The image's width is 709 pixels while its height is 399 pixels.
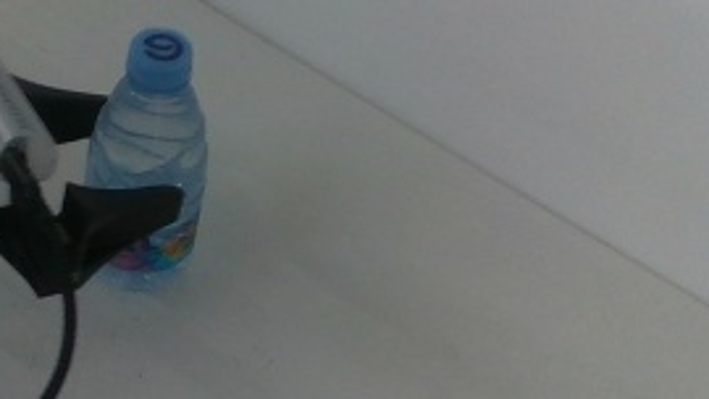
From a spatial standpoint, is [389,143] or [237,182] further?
[389,143]

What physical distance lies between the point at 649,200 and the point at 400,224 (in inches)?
5.74

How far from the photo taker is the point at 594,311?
0.750 meters

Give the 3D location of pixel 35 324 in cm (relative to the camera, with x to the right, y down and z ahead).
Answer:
(-17.6, 7.0, 64.5)

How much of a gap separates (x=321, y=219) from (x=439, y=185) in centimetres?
8.8

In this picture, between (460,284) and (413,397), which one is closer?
(413,397)

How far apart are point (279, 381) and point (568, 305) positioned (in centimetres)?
19.2

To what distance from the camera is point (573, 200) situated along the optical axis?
2.518 feet

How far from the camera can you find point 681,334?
2.468ft

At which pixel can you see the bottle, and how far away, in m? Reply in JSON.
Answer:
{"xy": [150, 166], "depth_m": 0.578}

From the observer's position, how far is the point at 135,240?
0.565 m

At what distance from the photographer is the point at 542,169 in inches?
30.16

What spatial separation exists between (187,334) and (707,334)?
0.314 meters

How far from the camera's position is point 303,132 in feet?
2.605

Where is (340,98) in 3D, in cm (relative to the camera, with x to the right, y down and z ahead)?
(-1.0, -6.9, 82.2)

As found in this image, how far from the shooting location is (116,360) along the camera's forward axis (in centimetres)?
64.6

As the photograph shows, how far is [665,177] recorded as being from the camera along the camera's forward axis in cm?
71.8
